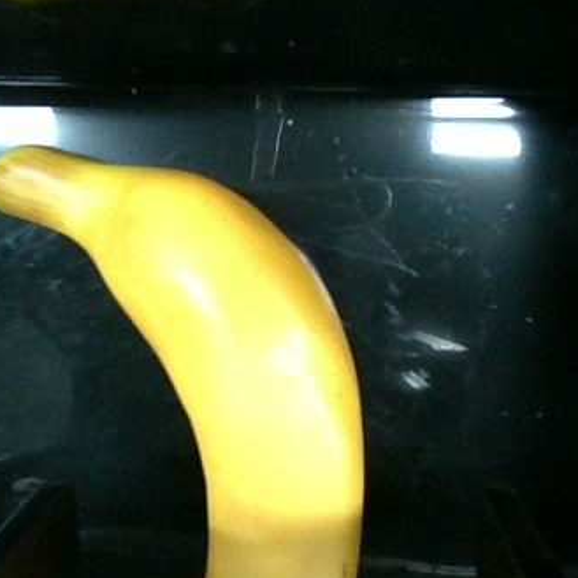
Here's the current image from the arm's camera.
Aiming the tool tip at the banana at (253, 369) without moving forward requires zero centimetres left and five centimetres up.
